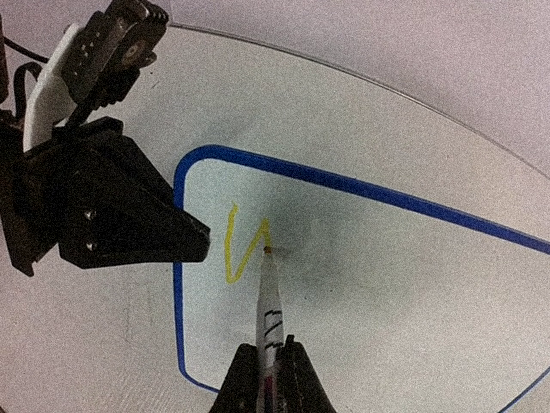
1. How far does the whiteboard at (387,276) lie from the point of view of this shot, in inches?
5.5 in
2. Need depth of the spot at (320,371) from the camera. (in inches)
7.2 in
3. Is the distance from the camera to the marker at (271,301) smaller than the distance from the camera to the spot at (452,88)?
yes
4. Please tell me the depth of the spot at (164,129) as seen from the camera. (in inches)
15.7 in
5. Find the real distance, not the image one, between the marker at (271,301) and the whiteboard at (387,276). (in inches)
2.5 in
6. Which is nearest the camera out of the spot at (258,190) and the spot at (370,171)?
the spot at (258,190)
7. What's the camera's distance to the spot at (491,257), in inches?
4.8 in
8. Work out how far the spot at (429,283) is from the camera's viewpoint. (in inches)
5.3 in
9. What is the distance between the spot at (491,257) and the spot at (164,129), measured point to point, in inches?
16.1 in
